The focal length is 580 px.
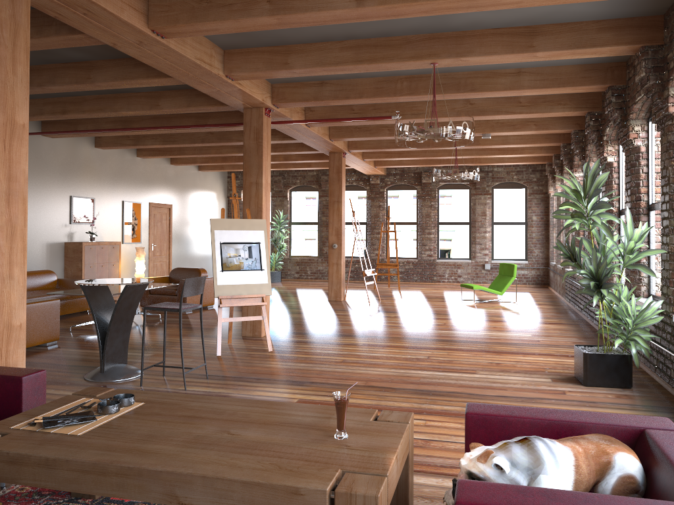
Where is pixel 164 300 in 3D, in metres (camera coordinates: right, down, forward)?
(-3.08, 1.34, 10.40)

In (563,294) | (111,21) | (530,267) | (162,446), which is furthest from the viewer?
(530,267)

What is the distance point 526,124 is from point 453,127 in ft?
15.7

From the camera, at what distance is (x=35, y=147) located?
10308mm

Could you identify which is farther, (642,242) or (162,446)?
(642,242)

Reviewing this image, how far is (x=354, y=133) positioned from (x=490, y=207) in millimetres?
6882

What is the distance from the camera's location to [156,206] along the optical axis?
554 inches

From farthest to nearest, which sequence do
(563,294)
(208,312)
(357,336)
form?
(563,294) → (208,312) → (357,336)

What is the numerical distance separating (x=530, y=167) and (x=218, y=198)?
8.94 m

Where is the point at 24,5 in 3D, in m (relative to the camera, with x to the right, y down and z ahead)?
(-2.02, -1.43, 3.78)

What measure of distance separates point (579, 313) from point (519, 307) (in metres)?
1.22

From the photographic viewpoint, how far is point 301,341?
24.6ft

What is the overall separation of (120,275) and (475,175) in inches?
291

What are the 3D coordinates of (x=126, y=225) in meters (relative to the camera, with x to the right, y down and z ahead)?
(-4.65, -0.01, 12.86)

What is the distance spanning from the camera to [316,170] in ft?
56.5

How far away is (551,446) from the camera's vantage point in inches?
83.8

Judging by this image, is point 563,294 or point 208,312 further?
point 563,294

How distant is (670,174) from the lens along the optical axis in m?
5.25

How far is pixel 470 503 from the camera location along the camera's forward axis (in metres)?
1.70

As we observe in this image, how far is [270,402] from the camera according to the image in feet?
9.39

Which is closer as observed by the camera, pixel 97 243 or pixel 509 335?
pixel 509 335

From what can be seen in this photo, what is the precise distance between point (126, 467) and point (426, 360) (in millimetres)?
4692

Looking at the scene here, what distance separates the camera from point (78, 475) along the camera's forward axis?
2128 millimetres
